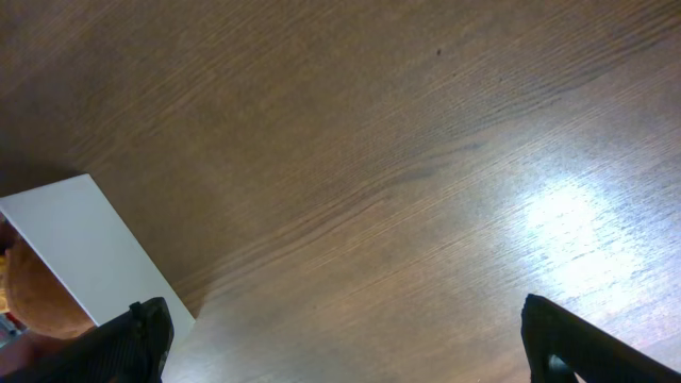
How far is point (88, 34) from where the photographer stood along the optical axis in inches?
12.05

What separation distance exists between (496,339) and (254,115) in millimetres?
342

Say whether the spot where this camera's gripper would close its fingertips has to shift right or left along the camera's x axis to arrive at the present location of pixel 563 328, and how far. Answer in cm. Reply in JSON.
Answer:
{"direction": "right", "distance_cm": 5.1}

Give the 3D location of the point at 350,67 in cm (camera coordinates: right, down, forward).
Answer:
(1.2, -10.8, 30.4)

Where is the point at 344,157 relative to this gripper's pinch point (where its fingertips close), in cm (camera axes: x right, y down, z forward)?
(0.7, -6.5, 23.0)

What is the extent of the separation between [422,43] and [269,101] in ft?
0.472

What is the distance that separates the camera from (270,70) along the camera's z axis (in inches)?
12.11

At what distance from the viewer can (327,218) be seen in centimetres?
34.1

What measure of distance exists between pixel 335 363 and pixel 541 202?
27.4 centimetres

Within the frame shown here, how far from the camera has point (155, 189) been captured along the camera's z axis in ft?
1.119

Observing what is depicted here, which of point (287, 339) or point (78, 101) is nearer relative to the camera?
point (78, 101)

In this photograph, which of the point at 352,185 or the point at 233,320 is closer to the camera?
the point at 352,185

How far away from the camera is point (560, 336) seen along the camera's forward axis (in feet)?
0.255

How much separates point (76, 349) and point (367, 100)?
0.916 feet

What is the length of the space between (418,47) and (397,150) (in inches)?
3.58

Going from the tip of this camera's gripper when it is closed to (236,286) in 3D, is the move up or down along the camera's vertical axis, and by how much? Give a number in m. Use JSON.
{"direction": "down", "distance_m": 0.068}

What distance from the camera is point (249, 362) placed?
15.37 inches

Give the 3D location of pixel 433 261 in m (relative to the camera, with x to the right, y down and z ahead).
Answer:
(0.097, 0.072, 0.348)

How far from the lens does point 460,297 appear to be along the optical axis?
0.358 m

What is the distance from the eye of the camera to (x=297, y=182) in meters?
0.333

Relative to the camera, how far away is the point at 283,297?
366 mm

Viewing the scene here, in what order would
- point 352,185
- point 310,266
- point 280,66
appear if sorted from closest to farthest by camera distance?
point 280,66 < point 352,185 < point 310,266

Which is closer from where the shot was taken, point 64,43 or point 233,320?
point 64,43

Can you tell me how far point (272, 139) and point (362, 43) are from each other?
117 mm

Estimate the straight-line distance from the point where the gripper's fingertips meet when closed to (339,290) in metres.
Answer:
0.276

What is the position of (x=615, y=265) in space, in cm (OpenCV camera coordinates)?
(27.7, 7.5, 34.1)

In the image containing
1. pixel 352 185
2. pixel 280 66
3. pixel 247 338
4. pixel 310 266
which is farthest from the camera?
pixel 247 338
